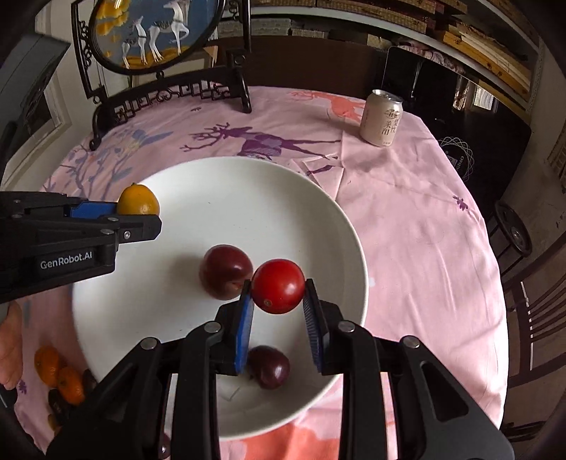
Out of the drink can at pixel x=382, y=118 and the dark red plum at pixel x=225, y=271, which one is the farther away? the drink can
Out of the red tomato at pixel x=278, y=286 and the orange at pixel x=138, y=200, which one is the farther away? the orange
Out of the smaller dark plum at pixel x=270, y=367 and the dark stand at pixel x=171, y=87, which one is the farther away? the dark stand
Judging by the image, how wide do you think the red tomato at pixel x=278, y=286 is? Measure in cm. around 2.8 cm
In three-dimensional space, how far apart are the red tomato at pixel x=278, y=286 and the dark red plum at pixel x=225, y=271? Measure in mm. around 50 mm
